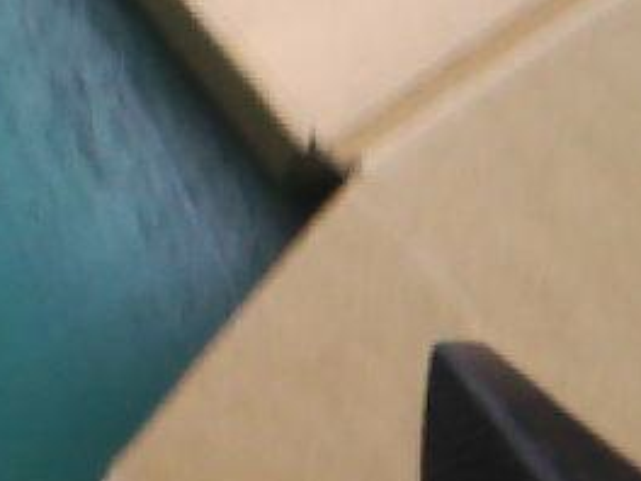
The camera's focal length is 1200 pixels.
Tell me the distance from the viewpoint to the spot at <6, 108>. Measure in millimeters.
Approximately 363 mm.

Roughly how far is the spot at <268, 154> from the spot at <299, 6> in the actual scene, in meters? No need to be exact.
About 0.06 m, straight-line.

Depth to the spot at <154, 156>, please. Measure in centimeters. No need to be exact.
37 cm.

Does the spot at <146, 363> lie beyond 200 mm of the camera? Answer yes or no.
yes

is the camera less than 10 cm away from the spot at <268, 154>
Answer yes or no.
no

